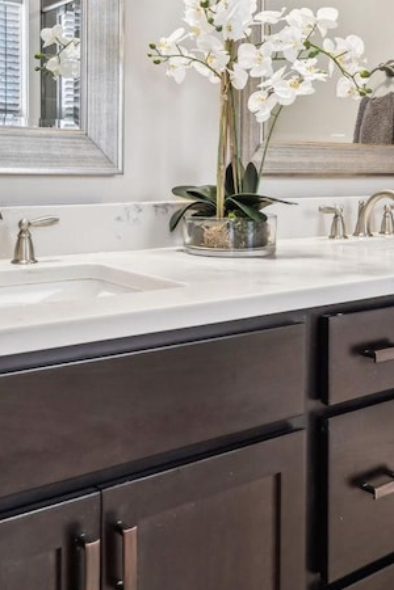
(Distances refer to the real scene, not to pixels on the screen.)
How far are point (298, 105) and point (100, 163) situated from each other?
612 mm

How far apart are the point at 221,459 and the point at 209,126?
34.7 inches

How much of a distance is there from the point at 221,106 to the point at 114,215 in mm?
366

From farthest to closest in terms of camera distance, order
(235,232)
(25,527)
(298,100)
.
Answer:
(298,100)
(235,232)
(25,527)

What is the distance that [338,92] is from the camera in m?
1.73

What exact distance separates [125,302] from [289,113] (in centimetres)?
102

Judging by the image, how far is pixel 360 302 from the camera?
49.0 inches

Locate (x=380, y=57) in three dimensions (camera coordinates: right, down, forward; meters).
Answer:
(0.52, -0.67, 2.06)

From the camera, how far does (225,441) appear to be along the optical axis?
107 cm

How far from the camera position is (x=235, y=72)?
149cm

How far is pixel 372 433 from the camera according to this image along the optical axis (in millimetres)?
1287

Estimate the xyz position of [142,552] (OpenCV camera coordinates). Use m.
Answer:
(-0.07, 0.31, 1.00)

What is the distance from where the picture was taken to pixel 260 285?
3.81 ft

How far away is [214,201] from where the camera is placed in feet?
5.12

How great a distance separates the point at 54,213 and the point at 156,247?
0.26 meters

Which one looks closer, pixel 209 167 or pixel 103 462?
pixel 103 462

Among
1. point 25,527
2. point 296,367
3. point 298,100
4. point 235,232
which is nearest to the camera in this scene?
point 25,527

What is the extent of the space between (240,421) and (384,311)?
0.34 meters

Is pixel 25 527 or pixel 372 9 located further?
pixel 372 9

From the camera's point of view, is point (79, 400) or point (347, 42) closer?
point (79, 400)

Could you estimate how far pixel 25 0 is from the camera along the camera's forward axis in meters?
1.37

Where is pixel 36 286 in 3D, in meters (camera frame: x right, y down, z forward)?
(-0.28, -0.02, 1.29)

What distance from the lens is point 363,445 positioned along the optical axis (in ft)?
4.18
